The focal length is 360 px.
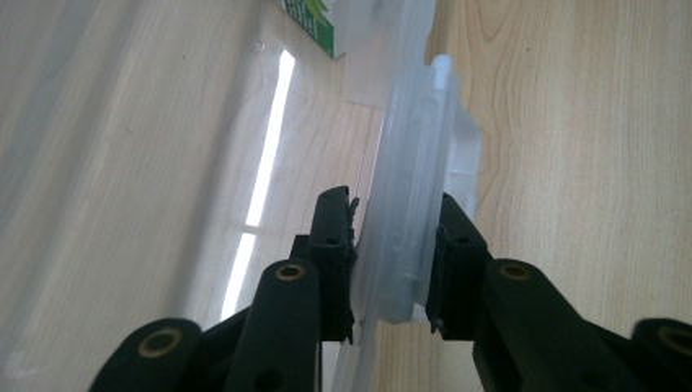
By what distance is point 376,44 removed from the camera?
0.193 m

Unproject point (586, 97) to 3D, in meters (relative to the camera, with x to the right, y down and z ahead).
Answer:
(0.131, -0.054, 0.192)

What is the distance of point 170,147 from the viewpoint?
17.9cm

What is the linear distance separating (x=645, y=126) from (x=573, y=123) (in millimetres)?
39

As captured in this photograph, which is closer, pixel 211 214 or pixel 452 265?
pixel 452 265

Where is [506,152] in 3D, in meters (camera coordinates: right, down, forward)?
(0.084, -0.023, 0.186)

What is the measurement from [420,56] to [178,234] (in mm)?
145

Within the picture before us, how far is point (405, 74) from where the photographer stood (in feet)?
0.250

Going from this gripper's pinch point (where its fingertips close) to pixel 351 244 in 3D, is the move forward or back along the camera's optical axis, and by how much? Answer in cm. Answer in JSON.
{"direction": "back", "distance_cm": 3.2}

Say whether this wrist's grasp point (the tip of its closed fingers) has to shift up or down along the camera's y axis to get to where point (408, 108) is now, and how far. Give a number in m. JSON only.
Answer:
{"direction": "up", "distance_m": 0.026}

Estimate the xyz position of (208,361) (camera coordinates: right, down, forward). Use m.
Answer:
(-0.023, 0.028, 0.059)

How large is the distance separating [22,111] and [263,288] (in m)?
0.198

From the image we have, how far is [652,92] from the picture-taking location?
0.632 ft

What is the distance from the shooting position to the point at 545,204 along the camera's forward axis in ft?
0.594

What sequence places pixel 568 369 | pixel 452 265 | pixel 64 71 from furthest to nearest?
1. pixel 64 71
2. pixel 452 265
3. pixel 568 369

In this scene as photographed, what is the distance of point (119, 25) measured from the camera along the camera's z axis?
0.622 ft

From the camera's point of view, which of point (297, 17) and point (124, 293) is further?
point (297, 17)

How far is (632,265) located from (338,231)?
0.177 m

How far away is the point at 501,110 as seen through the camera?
19.0 centimetres

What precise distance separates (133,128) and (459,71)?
6.88 inches

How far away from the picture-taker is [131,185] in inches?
6.89

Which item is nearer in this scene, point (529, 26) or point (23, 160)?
point (23, 160)

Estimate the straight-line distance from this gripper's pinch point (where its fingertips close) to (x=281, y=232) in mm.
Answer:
74

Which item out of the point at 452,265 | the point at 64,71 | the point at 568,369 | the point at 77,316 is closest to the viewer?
the point at 568,369

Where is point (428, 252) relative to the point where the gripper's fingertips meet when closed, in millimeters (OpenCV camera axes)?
(9, 5, -35)

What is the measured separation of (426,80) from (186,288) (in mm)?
148

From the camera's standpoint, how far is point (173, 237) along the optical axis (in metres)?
0.172
